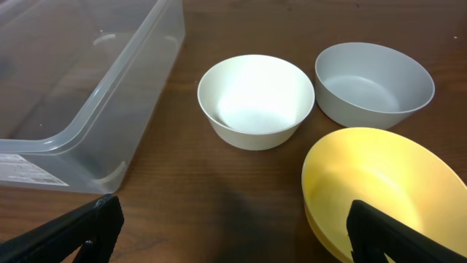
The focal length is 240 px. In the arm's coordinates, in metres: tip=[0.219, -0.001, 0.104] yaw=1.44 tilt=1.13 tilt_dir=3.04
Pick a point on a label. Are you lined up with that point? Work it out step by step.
Label: at (17, 169)
Going straight down, the gripper lands: below the image
Gap right in the image ~ -0.174 m
Gap up in the image ~ 0.061 m
Image right, in the arm's axes = (cos(yaw), sin(yaw)) = (cos(1.44), sin(1.44)) = (0.130, 0.991)
Image up, in the arm's axes = (-sin(yaw), cos(yaw)) = (-0.991, 0.130)
Move = gap right * image right + gap up * image up = -0.174 * (0.130, 0.991) + 0.061 * (-0.991, 0.130) = (-0.083, -0.165) m
Goal = tip + move = (0.219, -0.001) + (-0.083, -0.165) = (0.136, -0.166) m
Distance to move = sqrt((-0.083)**2 + (-0.165)**2) = 0.185 m
Lined up (within 0.02 m)? 0.185 >= 0.02, so no
